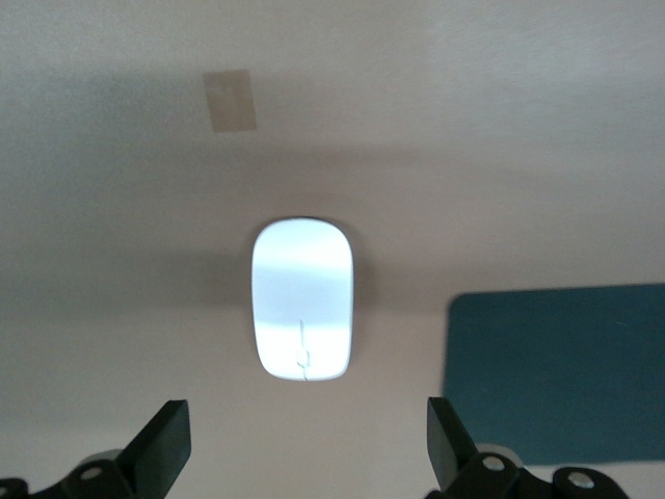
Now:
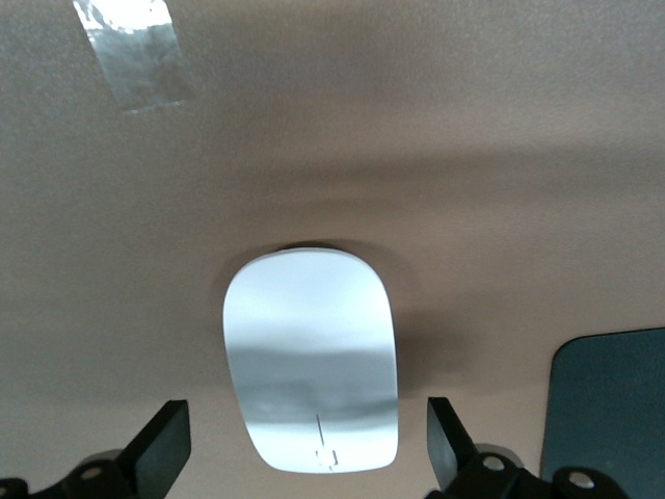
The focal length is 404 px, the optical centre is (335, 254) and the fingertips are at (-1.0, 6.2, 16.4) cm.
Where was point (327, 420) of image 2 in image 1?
[308, 323]
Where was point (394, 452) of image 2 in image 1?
[346, 363]
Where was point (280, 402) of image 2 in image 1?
[280, 311]
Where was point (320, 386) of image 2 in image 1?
[305, 304]
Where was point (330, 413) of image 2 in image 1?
[310, 320]
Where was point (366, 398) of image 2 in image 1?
[333, 314]
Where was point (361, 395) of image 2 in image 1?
[330, 312]
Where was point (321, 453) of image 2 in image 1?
[299, 353]
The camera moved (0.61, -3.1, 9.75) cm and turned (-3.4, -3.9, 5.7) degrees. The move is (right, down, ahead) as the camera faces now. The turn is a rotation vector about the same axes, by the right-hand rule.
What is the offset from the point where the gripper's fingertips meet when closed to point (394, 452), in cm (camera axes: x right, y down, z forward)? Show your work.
Same point in image 1: (346, 363)
Lens distortion: small
Without the rotation = (346, 363) rotated by (3.4, 3.9, -5.7) degrees = (383, 335)
Disparity in y = 335 − 452 = -117 px
Pixels from centre = 335 − 254 = 81 px
Depth = (focal length × move down − pixels from centre × move ahead) ÷ disparity = (404 × (-3.1) − 81 × 9.75) ÷ (-117) = (-1252.4 − 789.75) ÷ (-117) = -2042.15 ÷ (-117) = 17.5 cm
Right of the camera = (x − centre x) × depth ÷ focal length = (394 − 335) × 17.5 ÷ 404 = 2.6 cm
Down from the camera = (y − centre y) × depth ÷ focal length = (452 − 254) × 17.5 ÷ 404 = 8.6 cm
From the fingertips = (right, down, depth) − fingertips = (2.6, 8.6, 17.5) − (-1.0, 6.2, 16.4) = (3.6, 2.4, 1.1) cm
Between the fingers? no
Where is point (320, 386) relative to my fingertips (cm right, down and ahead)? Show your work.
Same point in image 1: (305, 304)
Lens distortion: small
Without the rotation = (305, 304) rotated by (3.4, 3.9, -5.7) degrees = (336, 281)
Disparity in y = 281 − 386 = -105 px
Pixels from centre = 281 − 254 = 27 px
Depth = (focal length × move down − pixels from centre × move ahead) ÷ disparity = (404 × (-3.1) − 27 × 9.75) ÷ (-105) = (-1252.4 − 263.25) ÷ (-105) = -1515.65 ÷ (-105) = 14.4 cm
Right of the camera = (x − centre x) × depth ÷ focal length = (320 − 335) × 14.4 ÷ 404 = -0.5 cm
Down from the camera = (y − centre y) × depth ÷ focal length = (386 − 254) × 14.4 ÷ 404 = 4.7 cm
From the fingertips = (right, down, depth) − fingertips = (-0.5, 4.7, 14.4) − (-1.0, 6.2, 16.4) = (0.5, -1.5, -2.0) cm
Between the fingers? maybe
